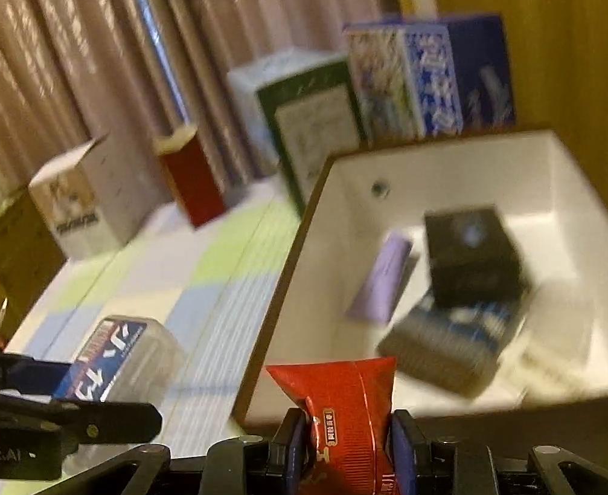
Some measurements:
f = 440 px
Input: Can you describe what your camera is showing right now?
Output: My black gripper is at a red packet in front of an open white-lined box holding several items, on a pastel checked surface with more boxes and curtains behind.
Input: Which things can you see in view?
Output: I can see a red packet, an open box with a black box and a purple tube inside, a clear container with a blue-and-white label, several cartons, a checked cloth and curtains.
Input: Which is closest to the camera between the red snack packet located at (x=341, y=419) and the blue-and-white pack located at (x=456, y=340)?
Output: The red snack packet.
